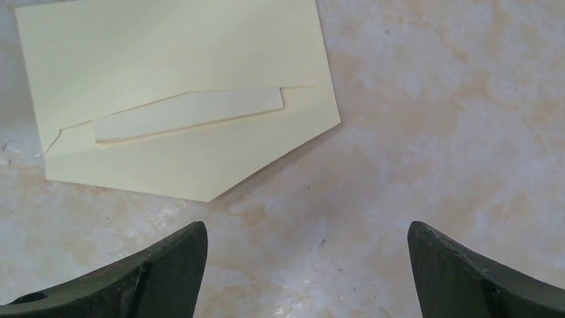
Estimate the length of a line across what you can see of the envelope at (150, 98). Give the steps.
Actual size ~ 22.0 cm
Edge pixels: (35, 113), (330, 77)
Size in the image = sqrt((330 - 35)**2 + (113 - 77)**2) = 297 px
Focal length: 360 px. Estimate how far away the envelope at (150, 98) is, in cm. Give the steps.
Depth = focal length * actual size / size in the image = 360 * 22.0 / 297 = 26.7 cm
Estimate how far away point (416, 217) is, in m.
0.29
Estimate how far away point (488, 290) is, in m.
0.08
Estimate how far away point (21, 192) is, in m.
0.25
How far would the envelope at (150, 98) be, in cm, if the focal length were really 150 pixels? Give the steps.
Depth = focal length * actual size / size in the image = 150 * 22.0 / 297 = 11.1 cm
